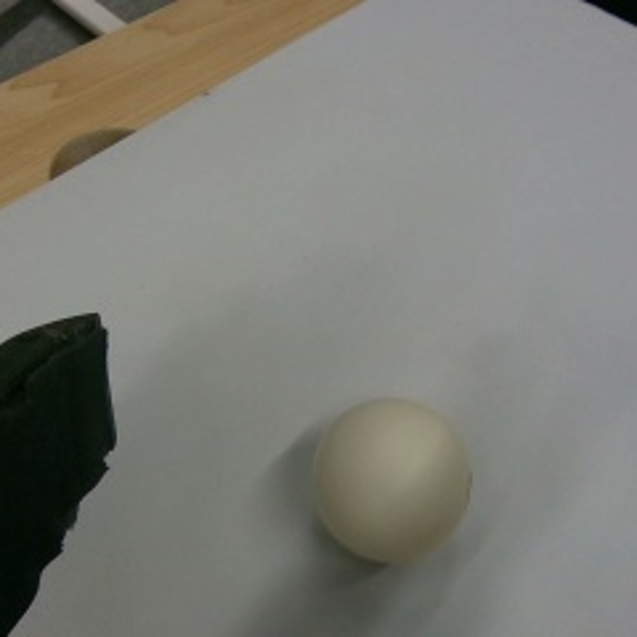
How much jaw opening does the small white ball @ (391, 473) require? 3.8 centimeters
